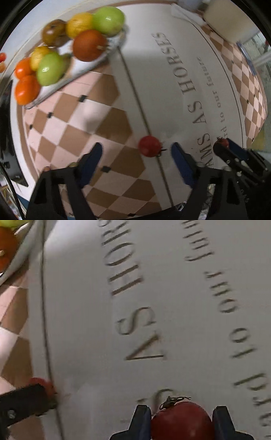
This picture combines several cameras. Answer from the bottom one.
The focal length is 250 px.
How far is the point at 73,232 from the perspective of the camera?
0.772ft

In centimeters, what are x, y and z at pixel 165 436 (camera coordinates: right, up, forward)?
(1.2, -4.8, 10.3)

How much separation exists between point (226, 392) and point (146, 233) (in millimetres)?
138

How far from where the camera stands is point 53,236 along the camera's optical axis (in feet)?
0.82

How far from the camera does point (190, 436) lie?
0.324 ft

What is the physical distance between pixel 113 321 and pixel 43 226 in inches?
7.04

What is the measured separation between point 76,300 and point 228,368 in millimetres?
134

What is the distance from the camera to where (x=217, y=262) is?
15.7 centimetres

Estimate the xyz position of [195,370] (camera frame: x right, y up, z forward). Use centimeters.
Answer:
(3.6, -2.4, 14.5)

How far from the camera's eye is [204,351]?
14.6cm

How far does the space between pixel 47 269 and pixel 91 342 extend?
105mm

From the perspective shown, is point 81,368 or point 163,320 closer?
point 163,320

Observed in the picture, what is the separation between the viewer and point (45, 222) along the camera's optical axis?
26.9 centimetres

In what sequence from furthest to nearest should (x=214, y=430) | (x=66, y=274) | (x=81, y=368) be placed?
1. (x=66, y=274)
2. (x=81, y=368)
3. (x=214, y=430)

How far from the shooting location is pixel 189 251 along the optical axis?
0.17 m

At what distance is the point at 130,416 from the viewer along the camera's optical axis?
0.16 metres

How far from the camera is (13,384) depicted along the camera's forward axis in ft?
0.72

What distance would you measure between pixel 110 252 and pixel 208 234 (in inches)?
3.24

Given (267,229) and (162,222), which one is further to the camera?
(162,222)

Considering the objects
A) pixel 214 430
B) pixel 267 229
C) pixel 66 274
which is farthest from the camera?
pixel 66 274

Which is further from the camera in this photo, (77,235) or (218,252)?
(77,235)

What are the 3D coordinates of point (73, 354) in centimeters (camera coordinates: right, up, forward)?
(-5.0, -1.9, 19.0)

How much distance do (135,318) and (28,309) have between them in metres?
0.12
